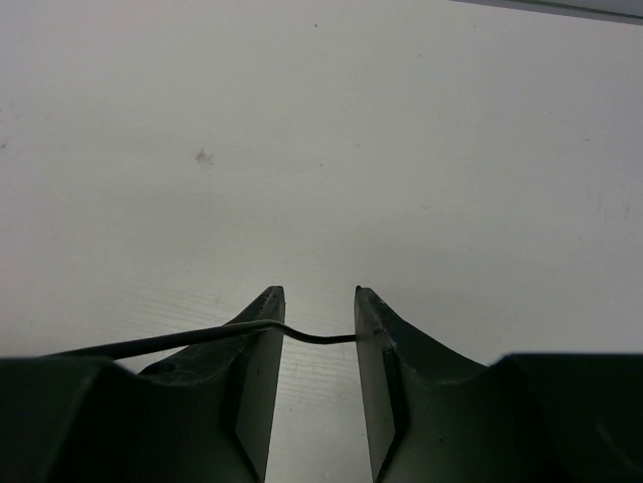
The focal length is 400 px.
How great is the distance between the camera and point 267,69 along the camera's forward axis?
1.321ft

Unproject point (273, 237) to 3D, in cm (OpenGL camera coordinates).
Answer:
(-3.6, 0.2, -32.8)

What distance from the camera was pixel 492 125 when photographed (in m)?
0.371

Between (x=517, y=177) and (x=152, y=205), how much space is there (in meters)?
0.321

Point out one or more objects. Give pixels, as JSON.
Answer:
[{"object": "cable", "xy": [311, 336]}]

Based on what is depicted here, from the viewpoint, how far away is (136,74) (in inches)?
15.86

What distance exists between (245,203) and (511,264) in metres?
0.225

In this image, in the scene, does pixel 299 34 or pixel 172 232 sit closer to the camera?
pixel 172 232

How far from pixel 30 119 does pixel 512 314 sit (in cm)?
47.0

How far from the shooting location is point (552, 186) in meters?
0.343

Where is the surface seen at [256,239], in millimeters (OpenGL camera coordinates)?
(-50, 0, -327)

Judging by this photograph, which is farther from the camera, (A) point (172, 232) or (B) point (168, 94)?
(B) point (168, 94)

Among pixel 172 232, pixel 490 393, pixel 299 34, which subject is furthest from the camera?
pixel 299 34

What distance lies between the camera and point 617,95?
383mm

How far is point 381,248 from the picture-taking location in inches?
12.71

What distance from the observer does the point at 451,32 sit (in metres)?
0.420

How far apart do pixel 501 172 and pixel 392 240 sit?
12.1 cm

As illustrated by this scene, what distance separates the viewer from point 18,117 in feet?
1.258
